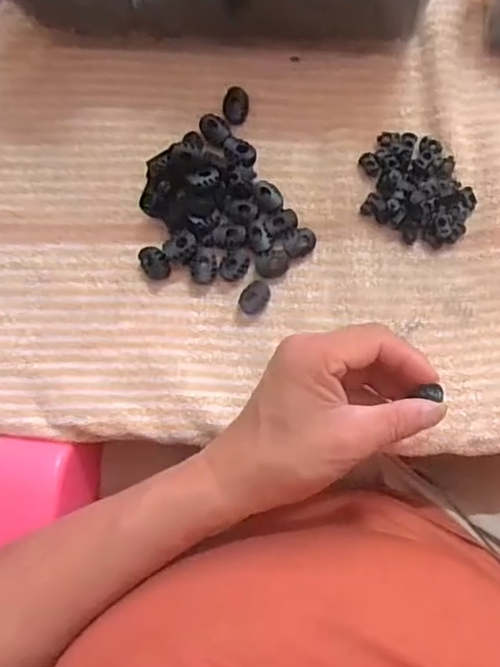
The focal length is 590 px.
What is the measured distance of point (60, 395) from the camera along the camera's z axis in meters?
0.401

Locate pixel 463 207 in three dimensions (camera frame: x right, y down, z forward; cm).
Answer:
(14.4, -8.5, 38.4)

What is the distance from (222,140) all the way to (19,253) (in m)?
0.152

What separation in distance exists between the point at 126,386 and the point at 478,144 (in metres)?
0.285

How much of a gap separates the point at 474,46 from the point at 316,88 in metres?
0.116

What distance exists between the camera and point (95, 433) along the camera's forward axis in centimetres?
39.6

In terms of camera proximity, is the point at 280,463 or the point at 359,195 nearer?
the point at 280,463

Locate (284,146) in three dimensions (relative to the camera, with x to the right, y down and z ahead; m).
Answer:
(0.026, -0.127, 0.413)

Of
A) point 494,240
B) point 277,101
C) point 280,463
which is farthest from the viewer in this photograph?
point 277,101

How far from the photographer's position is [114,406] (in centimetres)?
39.4

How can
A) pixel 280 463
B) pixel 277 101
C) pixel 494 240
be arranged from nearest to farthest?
pixel 280 463
pixel 494 240
pixel 277 101

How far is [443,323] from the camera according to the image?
379mm

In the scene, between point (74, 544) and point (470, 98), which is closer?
point (74, 544)

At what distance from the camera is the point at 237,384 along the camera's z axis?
0.386 metres

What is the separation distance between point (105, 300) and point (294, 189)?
0.473 ft

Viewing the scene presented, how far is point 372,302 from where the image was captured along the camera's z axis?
0.387 m

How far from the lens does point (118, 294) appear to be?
1.346 feet

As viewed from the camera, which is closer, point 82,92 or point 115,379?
point 115,379

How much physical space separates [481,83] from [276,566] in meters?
0.344

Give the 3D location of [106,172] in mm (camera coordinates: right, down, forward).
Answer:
(-93, -108, 431)

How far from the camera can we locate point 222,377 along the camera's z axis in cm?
38.8

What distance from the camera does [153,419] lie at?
1.280ft

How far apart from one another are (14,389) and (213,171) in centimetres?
18.8
